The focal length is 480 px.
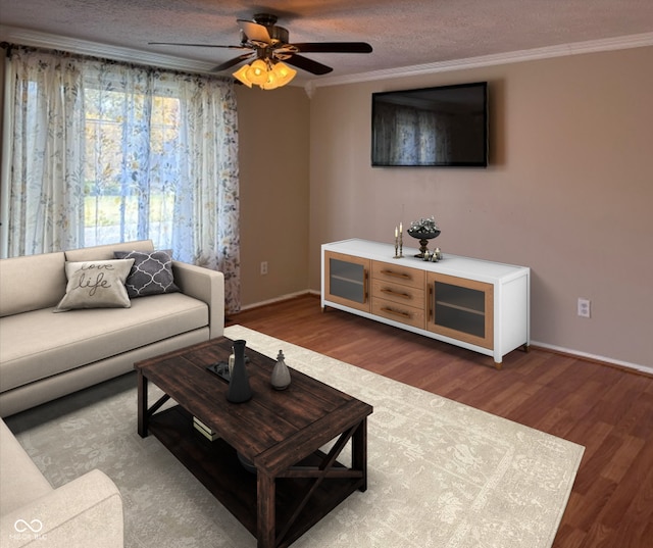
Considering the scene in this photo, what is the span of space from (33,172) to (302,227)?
9.37 feet

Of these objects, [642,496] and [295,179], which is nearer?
[642,496]

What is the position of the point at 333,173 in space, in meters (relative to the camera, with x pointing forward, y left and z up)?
(5.46, -0.08, 1.14)

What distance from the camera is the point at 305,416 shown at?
2.06m

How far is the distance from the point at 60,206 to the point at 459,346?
337 cm

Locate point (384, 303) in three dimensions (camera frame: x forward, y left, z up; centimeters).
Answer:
(439, -53, -27)

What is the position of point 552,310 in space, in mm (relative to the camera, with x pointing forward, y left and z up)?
(3928, -1852, -301)

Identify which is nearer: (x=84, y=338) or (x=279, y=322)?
(x=84, y=338)

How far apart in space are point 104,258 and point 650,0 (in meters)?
3.86

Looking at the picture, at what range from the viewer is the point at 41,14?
119 inches

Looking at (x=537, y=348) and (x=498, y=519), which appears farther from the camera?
(x=537, y=348)

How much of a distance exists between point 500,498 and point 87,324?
101 inches

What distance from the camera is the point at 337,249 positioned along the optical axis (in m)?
4.79

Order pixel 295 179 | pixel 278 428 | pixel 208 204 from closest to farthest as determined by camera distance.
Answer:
pixel 278 428
pixel 208 204
pixel 295 179

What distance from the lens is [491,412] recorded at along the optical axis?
9.63 ft

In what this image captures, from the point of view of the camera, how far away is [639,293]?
349 centimetres

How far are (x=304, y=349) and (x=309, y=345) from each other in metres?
0.13

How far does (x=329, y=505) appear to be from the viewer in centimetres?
204

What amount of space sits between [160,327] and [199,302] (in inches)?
15.9

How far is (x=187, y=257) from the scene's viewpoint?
4594mm

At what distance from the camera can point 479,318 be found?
3.69 meters

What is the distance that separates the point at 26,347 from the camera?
2686 mm

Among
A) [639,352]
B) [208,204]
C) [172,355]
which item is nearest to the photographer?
[172,355]
